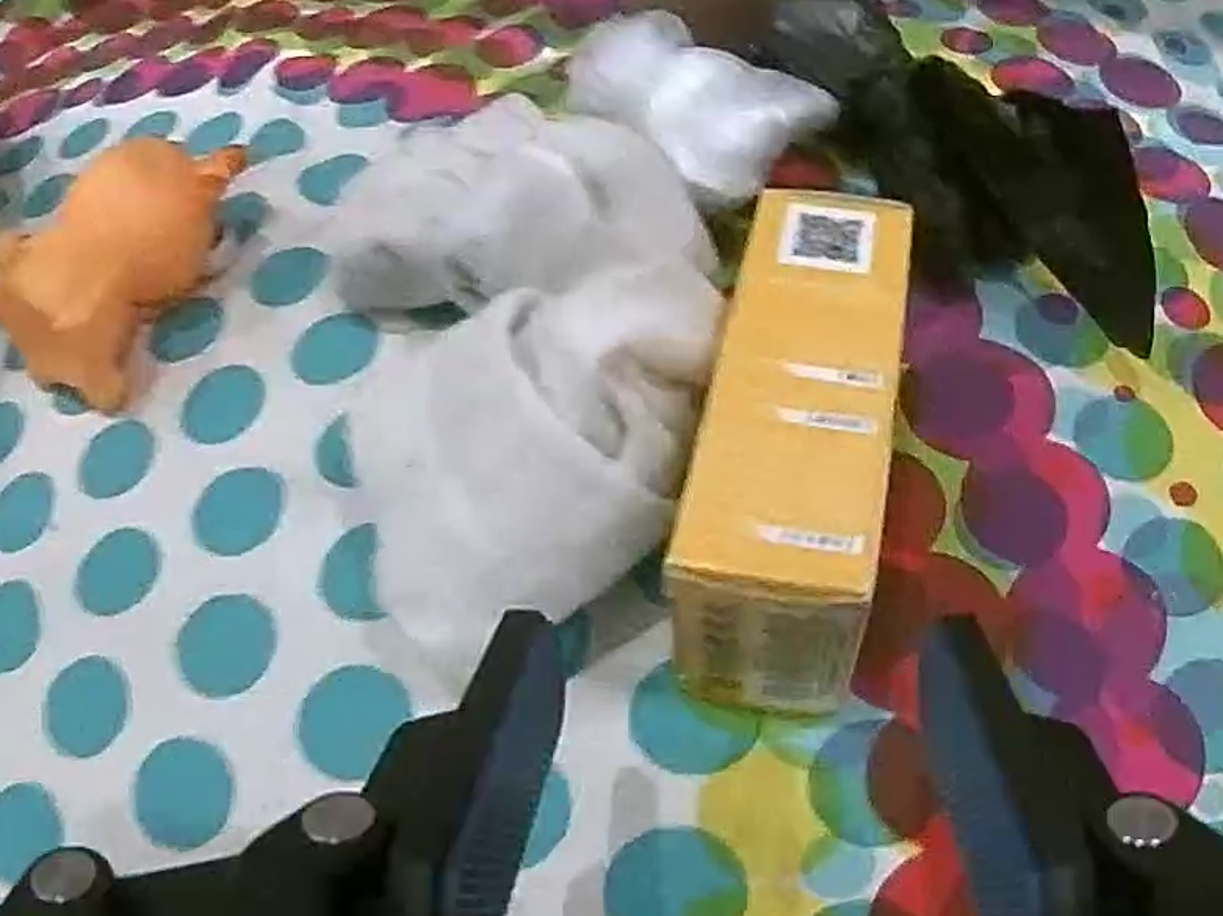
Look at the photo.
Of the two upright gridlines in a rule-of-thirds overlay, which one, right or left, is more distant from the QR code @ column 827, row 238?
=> left
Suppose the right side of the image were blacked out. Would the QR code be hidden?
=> yes
